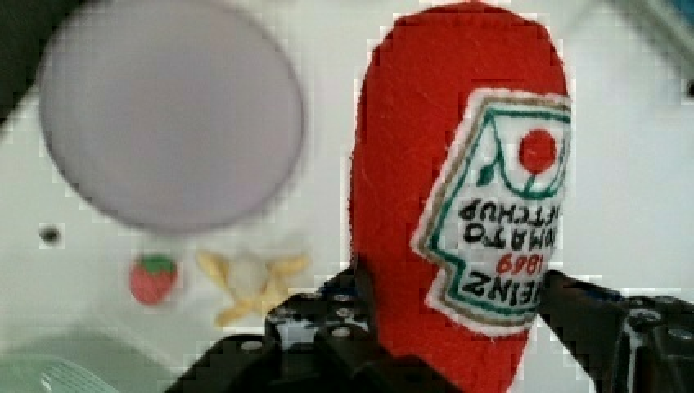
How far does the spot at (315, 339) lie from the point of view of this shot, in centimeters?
~10.8 centimeters
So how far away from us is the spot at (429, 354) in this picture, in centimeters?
~14.2 centimeters
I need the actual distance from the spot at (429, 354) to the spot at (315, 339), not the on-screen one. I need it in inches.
~1.9 inches
